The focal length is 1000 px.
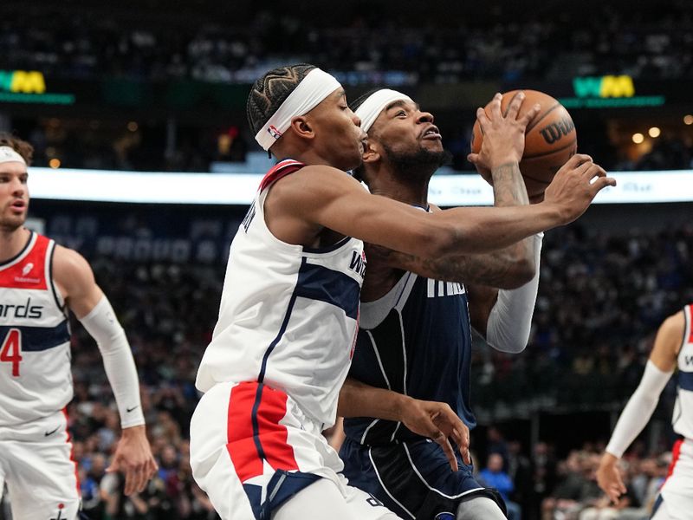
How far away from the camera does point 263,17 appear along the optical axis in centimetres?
2972

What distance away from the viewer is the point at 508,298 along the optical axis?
3.89 metres

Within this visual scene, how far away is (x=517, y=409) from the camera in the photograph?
60.6ft

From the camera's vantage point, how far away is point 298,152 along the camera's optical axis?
3.42 meters

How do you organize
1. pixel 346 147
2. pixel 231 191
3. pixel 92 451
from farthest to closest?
pixel 231 191
pixel 92 451
pixel 346 147

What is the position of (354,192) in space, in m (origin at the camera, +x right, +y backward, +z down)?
(0.03, -3.05, -0.21)

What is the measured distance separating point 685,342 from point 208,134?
25.0 metres

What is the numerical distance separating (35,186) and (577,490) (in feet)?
53.8

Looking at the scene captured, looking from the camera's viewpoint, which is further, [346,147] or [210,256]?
[210,256]

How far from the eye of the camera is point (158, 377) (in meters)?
19.3

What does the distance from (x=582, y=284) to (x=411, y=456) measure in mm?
21236

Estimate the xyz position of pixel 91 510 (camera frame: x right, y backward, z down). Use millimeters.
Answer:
(-2762, -10789, 2715)

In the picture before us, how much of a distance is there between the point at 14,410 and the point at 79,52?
22.3 meters

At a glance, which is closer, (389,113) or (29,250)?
(389,113)

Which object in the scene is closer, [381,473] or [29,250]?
[381,473]

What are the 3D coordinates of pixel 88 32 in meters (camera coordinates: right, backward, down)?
(-6.89, -26.64, -6.08)

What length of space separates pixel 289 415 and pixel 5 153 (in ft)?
9.91

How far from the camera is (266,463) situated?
117 inches

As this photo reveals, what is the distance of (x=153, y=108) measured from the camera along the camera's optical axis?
25859mm

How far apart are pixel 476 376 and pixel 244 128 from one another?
13209 mm

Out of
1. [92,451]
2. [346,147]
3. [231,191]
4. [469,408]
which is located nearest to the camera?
[346,147]

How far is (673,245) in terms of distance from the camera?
25641mm

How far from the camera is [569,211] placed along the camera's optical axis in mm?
3031
